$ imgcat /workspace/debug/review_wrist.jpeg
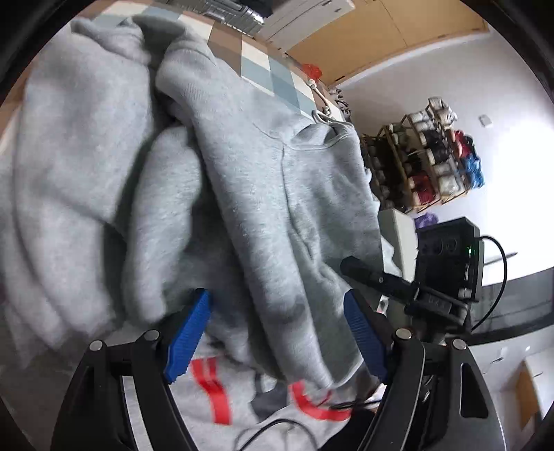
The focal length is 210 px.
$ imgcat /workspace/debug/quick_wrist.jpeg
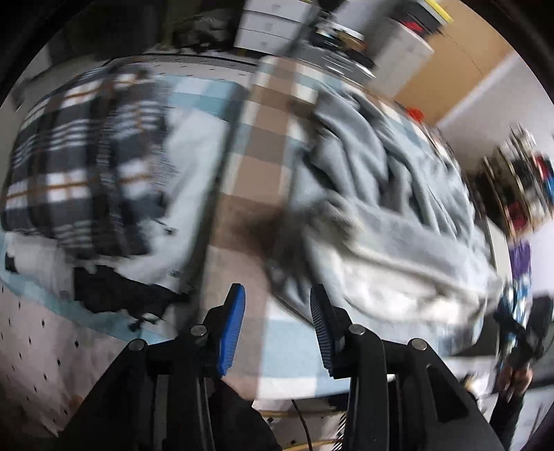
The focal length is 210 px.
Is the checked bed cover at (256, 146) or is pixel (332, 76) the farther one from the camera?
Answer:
Pixel (332, 76) is the farther one.
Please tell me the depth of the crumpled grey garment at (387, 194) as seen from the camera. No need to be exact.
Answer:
Looks like 25 centimeters.
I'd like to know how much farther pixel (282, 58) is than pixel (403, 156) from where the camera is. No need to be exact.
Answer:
12 centimeters, approximately.
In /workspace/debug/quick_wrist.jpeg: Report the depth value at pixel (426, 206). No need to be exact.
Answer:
Its depth is about 23 centimeters.
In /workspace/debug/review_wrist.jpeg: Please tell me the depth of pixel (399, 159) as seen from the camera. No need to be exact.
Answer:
121 centimeters.
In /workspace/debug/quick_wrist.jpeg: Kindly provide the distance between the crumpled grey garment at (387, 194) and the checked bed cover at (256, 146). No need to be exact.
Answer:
18 centimeters
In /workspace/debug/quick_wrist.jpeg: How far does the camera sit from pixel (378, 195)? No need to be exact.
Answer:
Maybe 25 centimeters.
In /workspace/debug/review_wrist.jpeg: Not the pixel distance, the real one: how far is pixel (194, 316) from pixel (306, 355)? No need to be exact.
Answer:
The distance is about 7 centimeters.
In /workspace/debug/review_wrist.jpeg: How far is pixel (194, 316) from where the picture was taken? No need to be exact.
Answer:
That's 9 centimeters.
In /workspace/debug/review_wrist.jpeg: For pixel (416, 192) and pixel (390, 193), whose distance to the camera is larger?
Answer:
The farther one is pixel (390, 193).
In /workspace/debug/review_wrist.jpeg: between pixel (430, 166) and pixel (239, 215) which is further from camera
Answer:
It would be pixel (430, 166).
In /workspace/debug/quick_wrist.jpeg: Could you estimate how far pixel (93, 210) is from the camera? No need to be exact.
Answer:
Looks like 11 centimeters.
